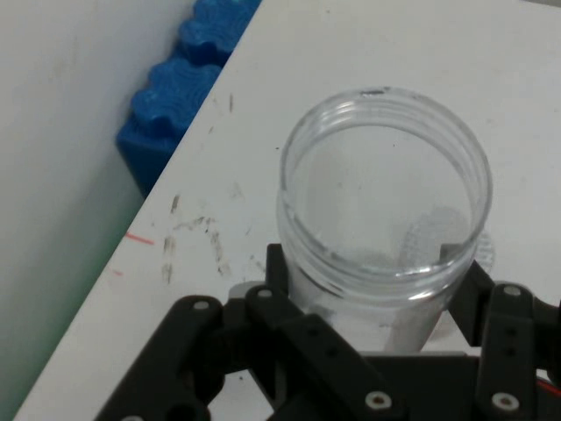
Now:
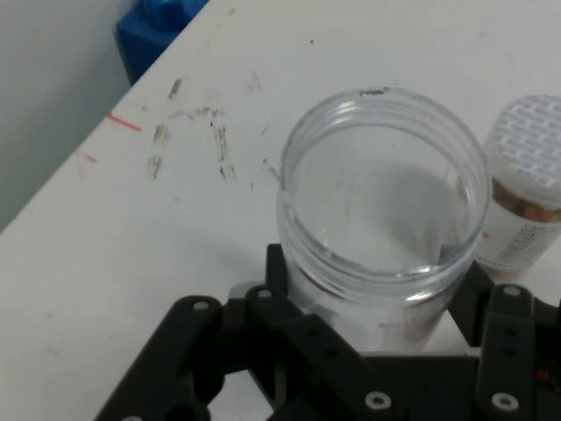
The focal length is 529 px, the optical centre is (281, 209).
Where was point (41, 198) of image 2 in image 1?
[84, 311]
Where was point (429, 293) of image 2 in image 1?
moved
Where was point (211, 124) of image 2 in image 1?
[206, 231]
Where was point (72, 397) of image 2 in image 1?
out of view
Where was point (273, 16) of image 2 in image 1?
[244, 129]
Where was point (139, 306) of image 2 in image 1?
hidden
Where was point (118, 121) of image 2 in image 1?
[134, 238]
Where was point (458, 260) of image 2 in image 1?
moved
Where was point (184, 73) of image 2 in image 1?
[180, 189]
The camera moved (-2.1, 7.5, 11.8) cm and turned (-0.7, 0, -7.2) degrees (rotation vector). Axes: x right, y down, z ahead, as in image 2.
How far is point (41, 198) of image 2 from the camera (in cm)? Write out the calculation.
Same point in image 1: (84, 311)
Lens distortion: small
With the camera's turn undone = (84, 311) rotated by (0.7, 0, 7.2) degrees = (74, 279)
Disparity in y = 279 − 198 = 81 px
Pixels from centre = 279 − 209 = 70 px
Depth = (focal length × move down − pixels from centre × move ahead) / disparity = (529 × 7.5 − 70 × 11.8) / 81 = (3967.5 − 826) / 81 = 3141.5 / 81 = 38.8 cm
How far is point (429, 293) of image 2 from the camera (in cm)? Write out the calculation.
Same point in image 1: it moved, so can't triangulate
Depth ≈ 16.0 cm
